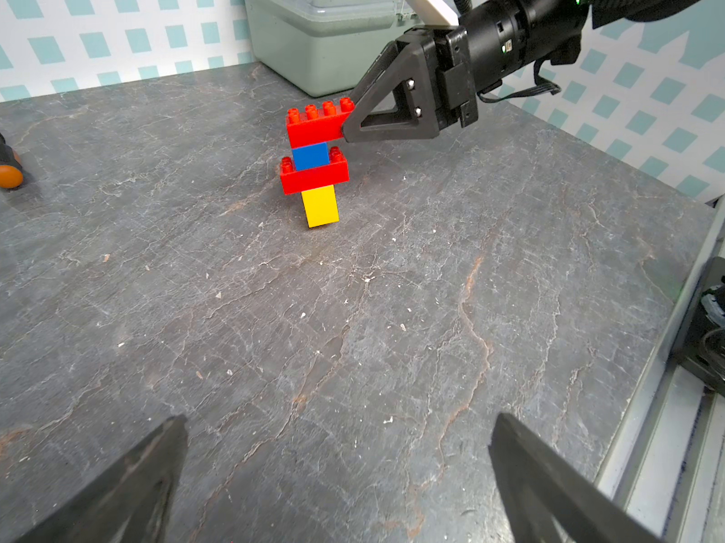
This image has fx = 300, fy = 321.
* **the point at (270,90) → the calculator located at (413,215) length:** no calculator visible
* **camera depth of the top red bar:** 26.2 centimetres
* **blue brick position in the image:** (311,156)
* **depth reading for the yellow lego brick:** 31.1 centimetres
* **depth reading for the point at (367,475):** 20.1 centimetres
